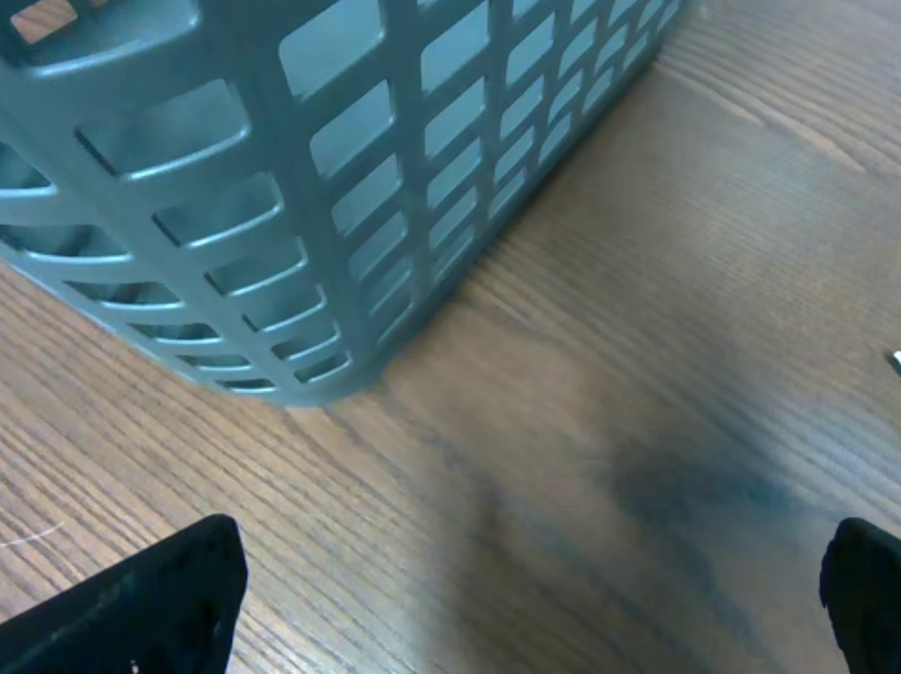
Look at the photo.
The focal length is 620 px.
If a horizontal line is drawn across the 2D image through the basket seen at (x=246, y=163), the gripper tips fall below it.
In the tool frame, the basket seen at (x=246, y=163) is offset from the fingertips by 1.9 inches left, 2.0 inches up and 1.6 inches forward.
